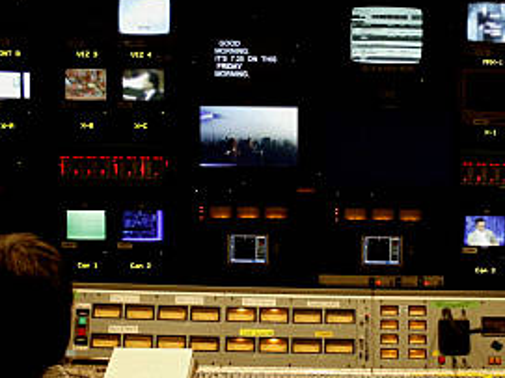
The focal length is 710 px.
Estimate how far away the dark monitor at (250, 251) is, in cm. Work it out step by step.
Opposite edges: (227, 249), (268, 249)
True size: about 21.7 cm
Apparent size = 268 - 227 = 41 px
Distance = focal length * true size / apparent size = 710 * 21.7 / 41 = 375.8 cm
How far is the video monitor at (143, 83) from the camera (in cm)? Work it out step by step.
Opposite edges: (121, 85), (165, 85)
True size: about 22.9 cm
Apparent size = 165 - 121 = 44 px
Distance = focal length * true size / apparent size = 710 * 22.9 / 44 = 369.5 cm
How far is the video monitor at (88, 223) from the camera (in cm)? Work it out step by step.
Opposite edges: (65, 225), (106, 225)
True size: about 21.7 cm
Apparent size = 106 - 65 = 41 px
Distance = focal length * true size / apparent size = 710 * 21.7 / 41 = 375.8 cm
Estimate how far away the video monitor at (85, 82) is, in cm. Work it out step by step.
Opposite edges: (63, 84), (106, 84)
True size: about 22.5 cm
Apparent size = 106 - 63 = 43 px
Distance = focal length * true size / apparent size = 710 * 22.5 / 43 = 371.5 cm
